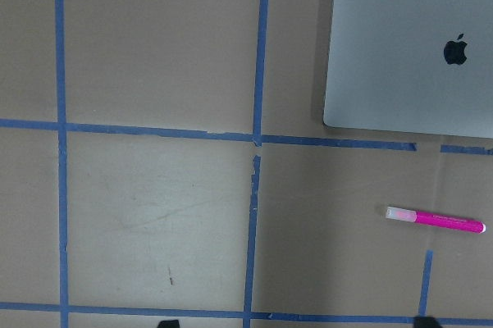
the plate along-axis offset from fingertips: plate not visible
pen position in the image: x=435, y=221
